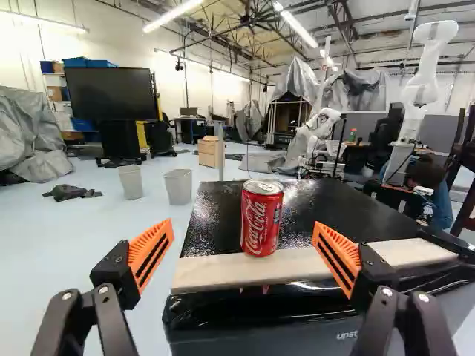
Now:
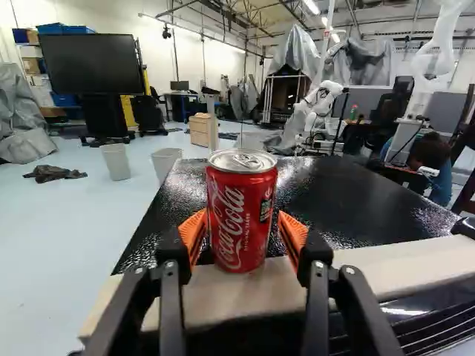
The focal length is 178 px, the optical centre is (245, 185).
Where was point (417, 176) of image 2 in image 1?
[413, 195]
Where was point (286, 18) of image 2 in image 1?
[287, 51]
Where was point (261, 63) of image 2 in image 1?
[265, 90]
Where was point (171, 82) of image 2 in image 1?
[181, 108]
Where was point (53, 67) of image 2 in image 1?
[76, 96]
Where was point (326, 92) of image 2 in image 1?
[326, 117]
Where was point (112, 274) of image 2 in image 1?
[180, 257]
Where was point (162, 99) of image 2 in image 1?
[172, 123]
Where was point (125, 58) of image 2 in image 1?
[141, 88]
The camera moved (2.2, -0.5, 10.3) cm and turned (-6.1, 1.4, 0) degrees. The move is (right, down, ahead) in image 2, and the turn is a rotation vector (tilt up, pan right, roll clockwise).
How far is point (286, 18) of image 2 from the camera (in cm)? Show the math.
Same point in image 1: (287, 51)
Lens distortion: small
Corrected for the turn = (287, 51) rotated by (6.1, -1.4, 0) degrees = (286, 20)
Shift in y = 20 - 18 = 2 px, too small to triangulate
Depth ≈ 687.5 cm
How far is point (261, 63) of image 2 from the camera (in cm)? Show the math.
Same point in image 1: (265, 90)
Lens distortion: small
Corrected for the turn = (265, 90) rotated by (6.1, -1.4, 0) degrees = (262, 64)
Shift in x = 262 - 261 = 1 px, too small to triangulate
Depth ≈ 816.7 cm
